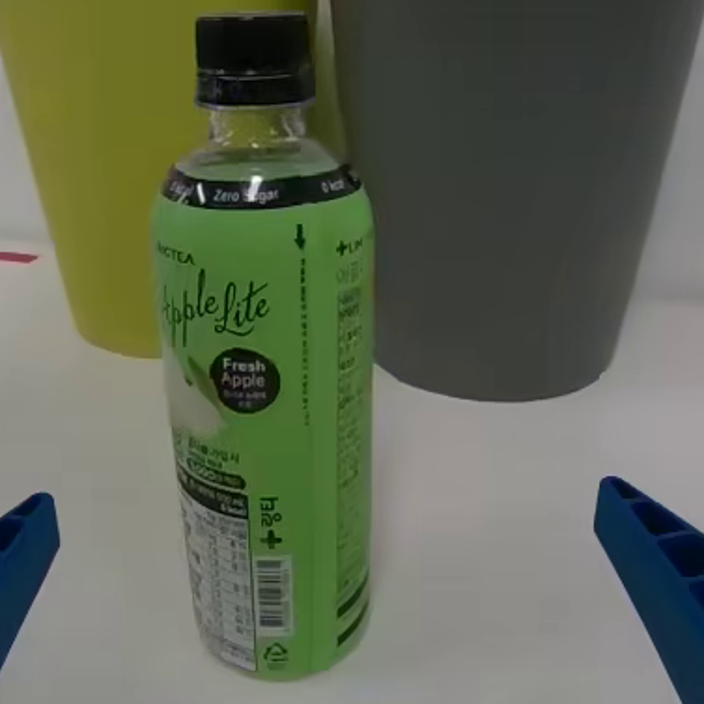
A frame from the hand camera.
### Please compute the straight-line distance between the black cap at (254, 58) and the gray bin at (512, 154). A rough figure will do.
0.19 m

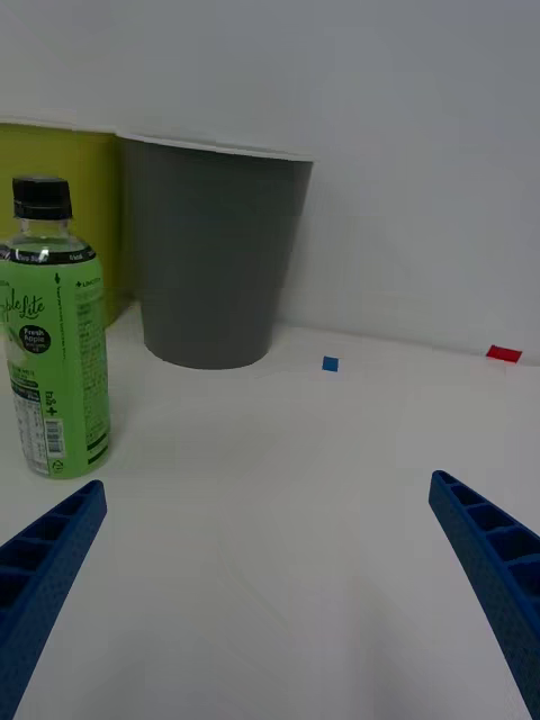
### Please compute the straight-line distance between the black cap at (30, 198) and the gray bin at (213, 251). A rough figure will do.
0.20 m

